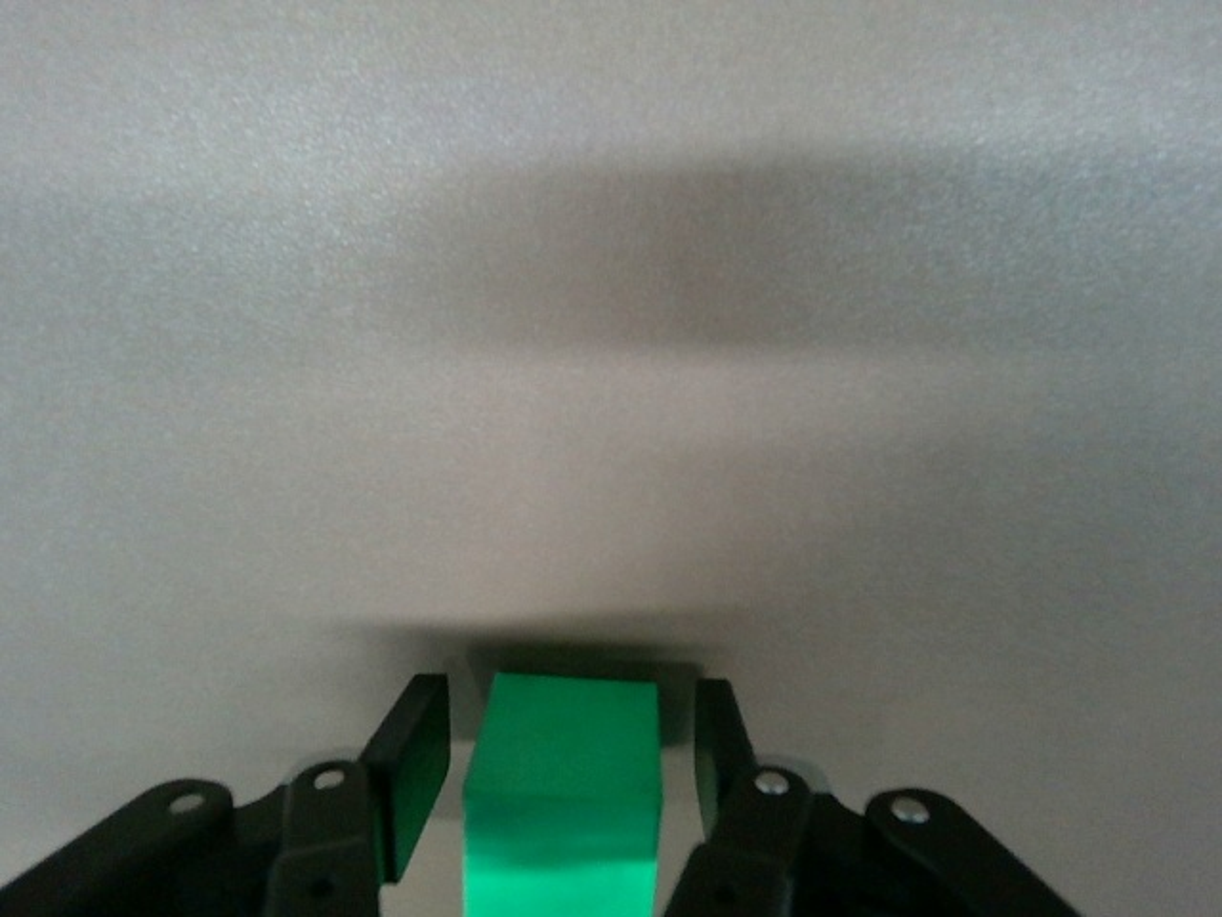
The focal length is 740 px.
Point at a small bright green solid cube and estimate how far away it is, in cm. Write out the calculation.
Position in the image: (564, 784)
Opposite edges: (463, 794), (661, 794)
Apparent span = 661 − 463 = 198 px
Physical span ≈ 3.4 cm
Distance from the camera = focal length × physical span ÷ apparent span = 740 × 3.4 ÷ 198 = 12.7 cm
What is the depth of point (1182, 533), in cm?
14.6
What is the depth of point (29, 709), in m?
0.167
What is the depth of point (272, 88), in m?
0.124
